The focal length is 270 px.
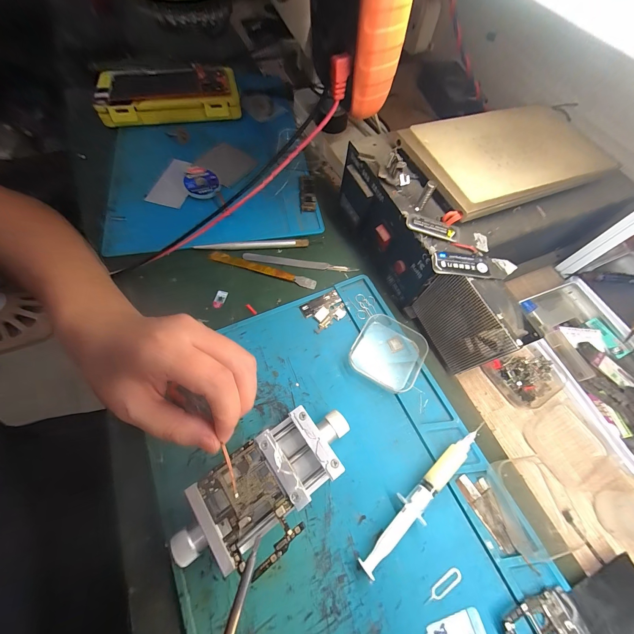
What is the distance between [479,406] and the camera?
25.8 centimetres

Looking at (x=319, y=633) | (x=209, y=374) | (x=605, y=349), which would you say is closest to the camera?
(x=209, y=374)

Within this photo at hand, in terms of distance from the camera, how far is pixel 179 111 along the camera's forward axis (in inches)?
14.98

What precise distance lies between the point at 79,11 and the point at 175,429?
792 millimetres

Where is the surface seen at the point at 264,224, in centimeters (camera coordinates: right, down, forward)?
(-6.3, -11.1, 32.5)

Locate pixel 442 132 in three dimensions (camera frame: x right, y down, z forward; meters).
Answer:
(0.119, -0.174, 0.256)

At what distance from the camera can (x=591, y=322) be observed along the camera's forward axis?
0.298 m

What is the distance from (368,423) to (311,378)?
0.210ft

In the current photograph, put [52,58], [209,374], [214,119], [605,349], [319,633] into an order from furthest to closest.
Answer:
[52,58], [214,119], [605,349], [319,633], [209,374]

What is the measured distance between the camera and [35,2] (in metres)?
0.457

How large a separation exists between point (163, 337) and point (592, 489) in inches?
14.18

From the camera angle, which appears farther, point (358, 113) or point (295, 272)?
point (295, 272)

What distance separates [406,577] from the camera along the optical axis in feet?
0.642

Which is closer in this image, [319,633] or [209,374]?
[209,374]

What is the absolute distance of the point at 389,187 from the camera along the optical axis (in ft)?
0.810

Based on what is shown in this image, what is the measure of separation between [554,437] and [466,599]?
0.155 metres

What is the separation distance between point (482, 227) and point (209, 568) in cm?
33.8

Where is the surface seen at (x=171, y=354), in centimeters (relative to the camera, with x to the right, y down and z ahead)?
(-8.4, 2.2, 15.7)

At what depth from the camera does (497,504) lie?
0.217 metres

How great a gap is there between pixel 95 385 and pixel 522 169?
1.241 feet

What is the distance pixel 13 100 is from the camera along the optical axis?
69.8cm

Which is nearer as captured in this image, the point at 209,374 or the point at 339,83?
the point at 209,374

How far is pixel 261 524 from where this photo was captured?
18.9 cm
